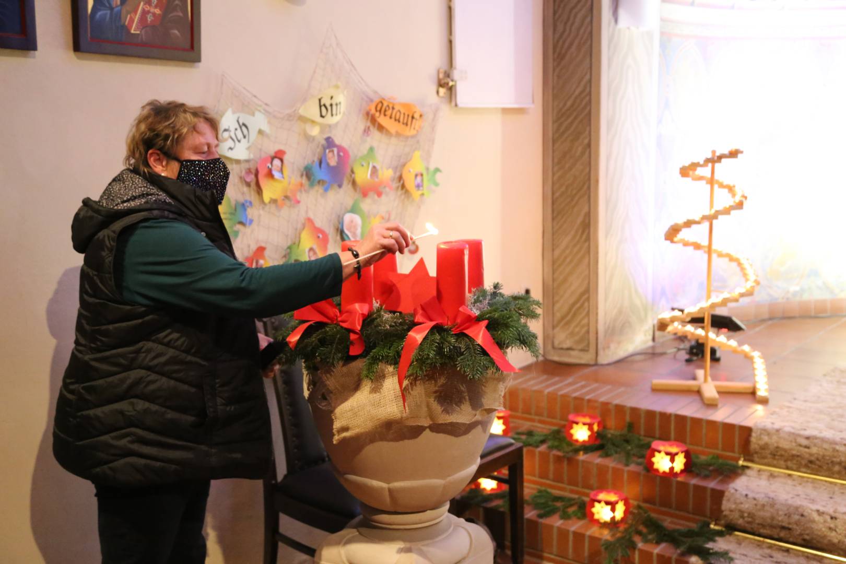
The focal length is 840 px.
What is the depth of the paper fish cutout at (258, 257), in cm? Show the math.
Edge pixels: (243, 261), (268, 261)
Actual size ~ 7.8 cm
Size in the image = 268 - 243 = 25 px
Depth = focal length * actual size / size in the image = 840 * 7.8 / 25 = 262.1 cm
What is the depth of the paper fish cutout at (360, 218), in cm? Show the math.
Edge pixels: (341, 240), (383, 215)
Actual size ~ 17.7 cm
Size in the image = sqrt((383 - 341)**2 + (240 - 215)**2) = 49 px
Depth = focal length * actual size / size in the image = 840 * 17.7 / 49 = 303.4 cm
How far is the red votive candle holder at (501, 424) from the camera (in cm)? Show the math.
Edge pixels: (500, 409), (500, 435)
Actual size ~ 10.7 cm
Size in the image = 435 - 409 = 26 px
Depth = focal length * actual size / size in the image = 840 * 10.7 / 26 = 345.7 cm
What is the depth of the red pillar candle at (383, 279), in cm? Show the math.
Edge pixels: (385, 254), (384, 304)
Actual size ~ 11.2 cm
Size in the image = sqrt((385 - 384)**2 + (304 - 254)**2) = 50 px
Depth = focal length * actual size / size in the image = 840 * 11.2 / 50 = 188.2 cm
